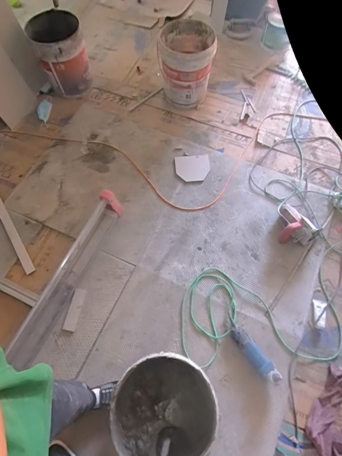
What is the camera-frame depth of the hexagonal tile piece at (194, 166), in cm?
151.8
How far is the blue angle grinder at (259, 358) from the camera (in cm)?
113.7
